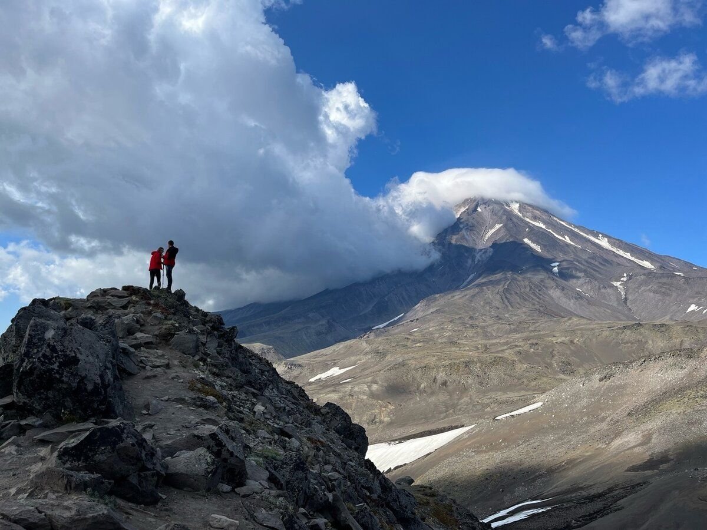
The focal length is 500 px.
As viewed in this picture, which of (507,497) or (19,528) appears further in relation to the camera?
(507,497)

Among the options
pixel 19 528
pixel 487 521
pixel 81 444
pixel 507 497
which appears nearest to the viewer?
pixel 19 528

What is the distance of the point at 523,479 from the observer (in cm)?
7225

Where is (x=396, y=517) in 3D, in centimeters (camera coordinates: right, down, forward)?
(212, 1253, 2478)

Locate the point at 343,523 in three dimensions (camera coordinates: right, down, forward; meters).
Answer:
(-0.30, 7.93, 15.35)

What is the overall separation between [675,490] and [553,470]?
2482cm

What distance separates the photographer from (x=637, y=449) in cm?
6675

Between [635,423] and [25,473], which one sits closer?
[25,473]

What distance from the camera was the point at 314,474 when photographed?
15.9m

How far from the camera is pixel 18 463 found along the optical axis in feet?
34.2

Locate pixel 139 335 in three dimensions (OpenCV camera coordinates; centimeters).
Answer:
(-860, 283, 2009)

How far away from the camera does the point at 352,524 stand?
612 inches

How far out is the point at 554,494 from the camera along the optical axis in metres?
60.8

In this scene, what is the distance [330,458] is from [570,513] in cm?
4073

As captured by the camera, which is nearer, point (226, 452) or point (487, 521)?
point (226, 452)

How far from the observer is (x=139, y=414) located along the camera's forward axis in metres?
13.9

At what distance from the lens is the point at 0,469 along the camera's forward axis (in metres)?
10.0

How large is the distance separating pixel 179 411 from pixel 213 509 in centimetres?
479

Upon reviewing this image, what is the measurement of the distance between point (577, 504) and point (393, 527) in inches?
1630

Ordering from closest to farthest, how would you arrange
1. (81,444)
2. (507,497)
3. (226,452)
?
1. (81,444)
2. (226,452)
3. (507,497)

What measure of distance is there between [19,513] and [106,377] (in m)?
4.76

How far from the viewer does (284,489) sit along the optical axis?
13.3 m

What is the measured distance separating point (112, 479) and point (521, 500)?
66.1m
